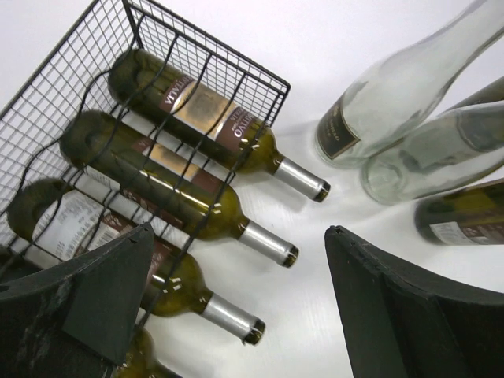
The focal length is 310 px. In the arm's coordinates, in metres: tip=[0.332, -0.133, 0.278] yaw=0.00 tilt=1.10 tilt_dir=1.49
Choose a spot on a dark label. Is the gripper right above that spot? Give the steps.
Dark label: at (335, 137)
Spot straight below the gripper: (217, 251)
Gap right in the image ≈ 0.137 m
Gap up in the image ≈ 0.136 m
Image right, in the arm's axes = (cos(yaw), sin(yaw)) = (cos(0.00), sin(0.00)) = (1.000, 0.000)
Image up, in the arm's axes = (-sin(yaw), cos(yaw)) = (0.000, 1.000)
Move = gap right × image right + gap up × image up = 0.137 × (1.000, 0.000) + 0.136 × (0.000, 1.000) = (0.137, 0.136) m
Goal = tip + move = (0.332, -0.133) + (0.137, 0.136) = (0.469, 0.003) m
Length of the move = √(0.137² + 0.136²) = 0.193 m
Lined up (within 0.02 m)? 0.193 ≥ 0.02, so no
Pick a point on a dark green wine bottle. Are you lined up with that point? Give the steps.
Dark green wine bottle: at (118, 167)
Spot straight below the gripper: (217, 251)
Gap right in the image ≈ -0.112 m
Gap up in the image ≈ 0.086 m
Image right, in the arm's axes = (cos(yaw), sin(yaw)) = (cos(0.00), sin(0.00)) = (1.000, 0.000)
Image up, in the arm's axes = (-sin(yaw), cos(yaw)) = (0.000, 1.000)
Move = gap right × image right + gap up × image up = -0.112 × (1.000, 0.000) + 0.086 × (0.000, 1.000) = (-0.112, 0.086) m
Goal = tip + move = (0.332, -0.133) + (-0.112, 0.086) = (0.220, -0.047) m
Length of the move = √((-0.112)² + 0.086²) = 0.141 m
Lined up (within 0.02 m)? 0.141 ≥ 0.02, so no
